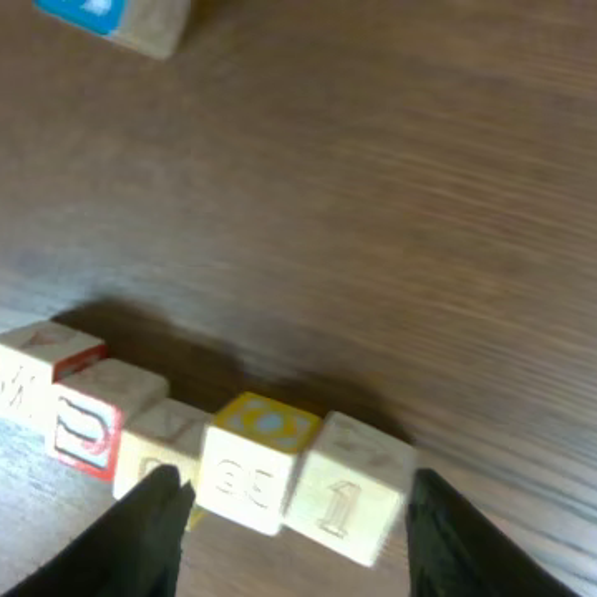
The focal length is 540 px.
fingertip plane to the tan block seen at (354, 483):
4.8 cm
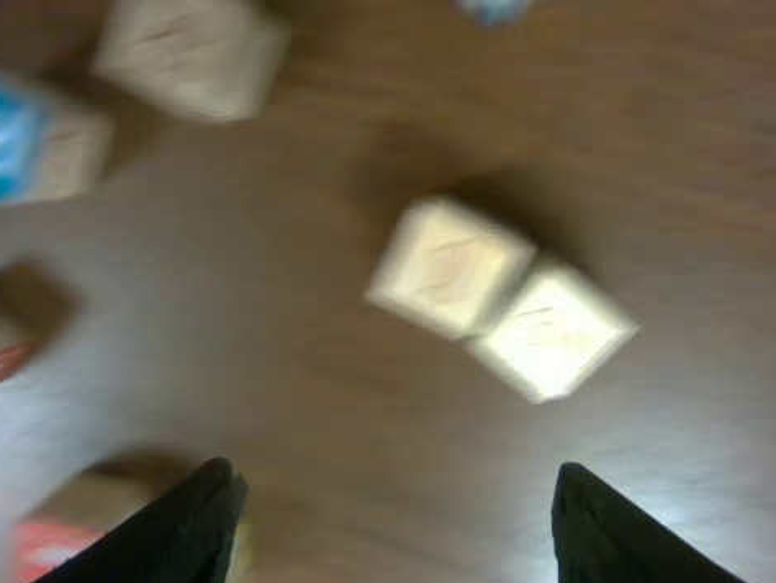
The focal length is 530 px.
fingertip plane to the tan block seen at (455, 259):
6.8 cm
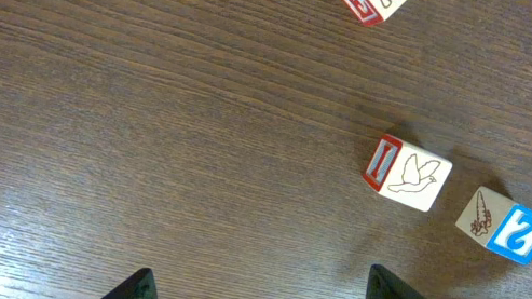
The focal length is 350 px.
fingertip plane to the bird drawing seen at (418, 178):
9.0 cm
